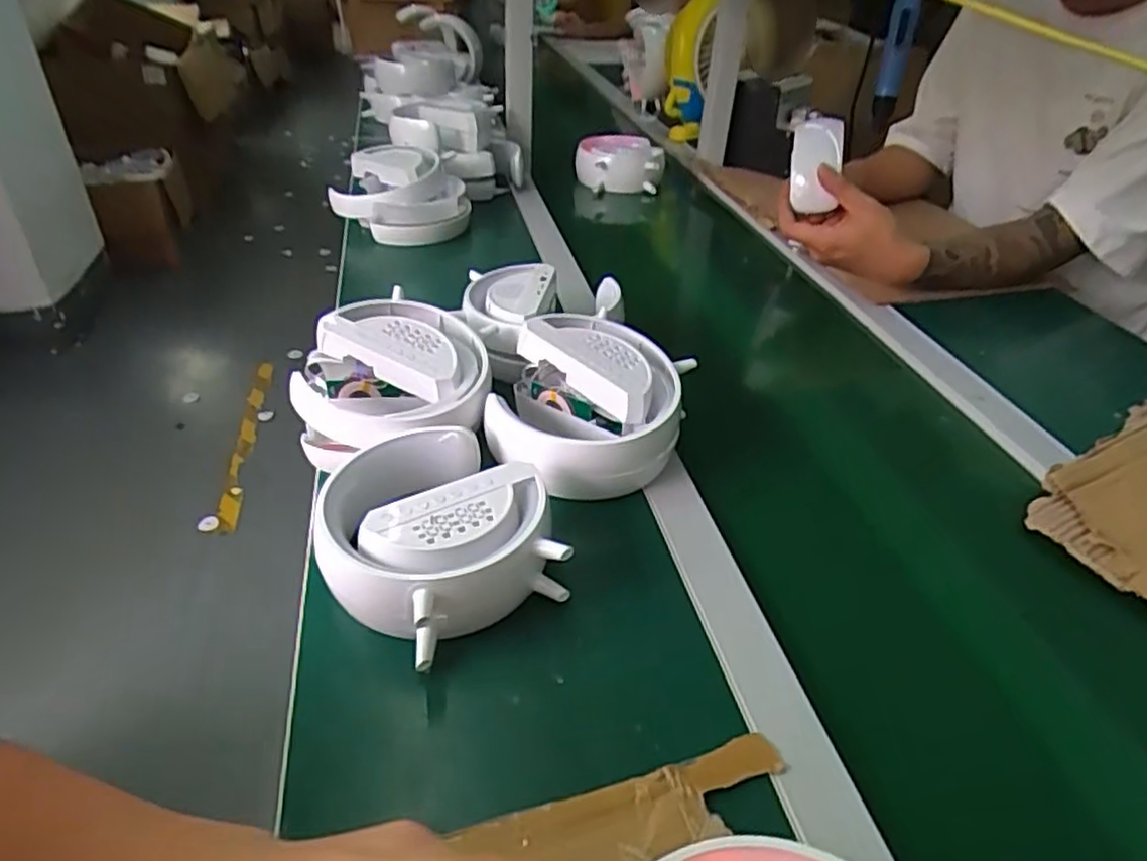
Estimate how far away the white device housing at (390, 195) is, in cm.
99.2
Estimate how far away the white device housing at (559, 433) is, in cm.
58.1
